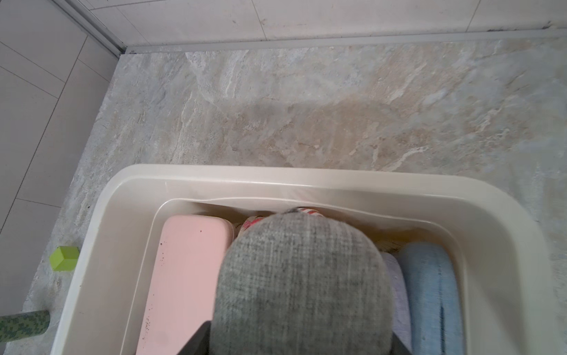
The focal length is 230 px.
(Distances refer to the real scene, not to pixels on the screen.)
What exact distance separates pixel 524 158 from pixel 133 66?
2.411 ft

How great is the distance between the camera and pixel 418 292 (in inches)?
6.15

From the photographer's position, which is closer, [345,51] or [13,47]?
[345,51]

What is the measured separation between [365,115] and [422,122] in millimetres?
78

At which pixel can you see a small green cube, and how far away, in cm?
(63, 258), 42.1 cm

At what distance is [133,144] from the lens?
1.626 feet

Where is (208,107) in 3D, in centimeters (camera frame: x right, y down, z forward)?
(-14.3, -12.3, 45.9)

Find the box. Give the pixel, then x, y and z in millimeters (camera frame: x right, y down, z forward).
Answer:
(289, 177), at (4, 1, 169)

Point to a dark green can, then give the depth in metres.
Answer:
(16,327), 0.383 metres

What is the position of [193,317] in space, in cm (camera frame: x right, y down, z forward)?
(-7.9, 11.5, 19.8)

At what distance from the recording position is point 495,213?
124 mm

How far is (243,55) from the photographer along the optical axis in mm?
470

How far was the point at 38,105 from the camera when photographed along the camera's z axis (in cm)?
53.7

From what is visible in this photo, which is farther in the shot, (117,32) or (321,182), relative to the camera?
(117,32)

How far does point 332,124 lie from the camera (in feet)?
1.209

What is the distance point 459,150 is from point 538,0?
195 mm

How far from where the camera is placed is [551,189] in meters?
0.260

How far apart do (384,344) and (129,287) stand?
0.249 metres

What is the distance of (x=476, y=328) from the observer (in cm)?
13.8

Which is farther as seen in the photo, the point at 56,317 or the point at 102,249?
the point at 56,317
